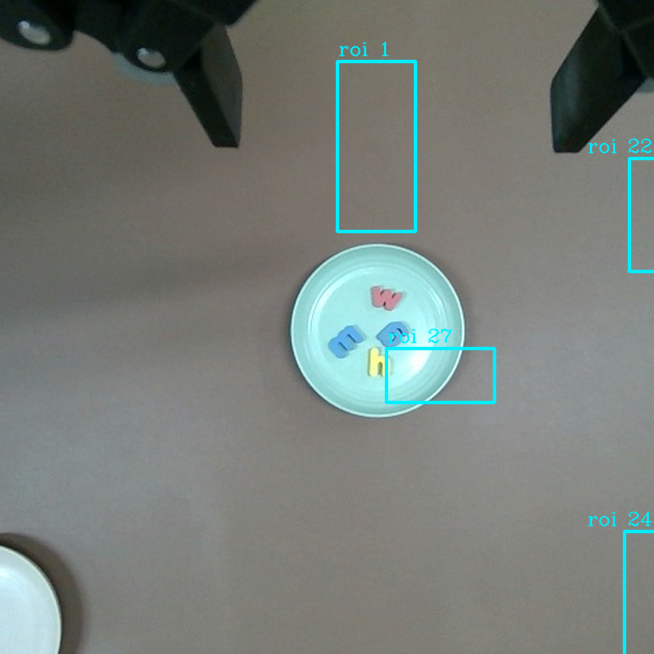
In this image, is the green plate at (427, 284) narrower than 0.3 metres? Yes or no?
yes

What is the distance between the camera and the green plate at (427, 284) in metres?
0.630

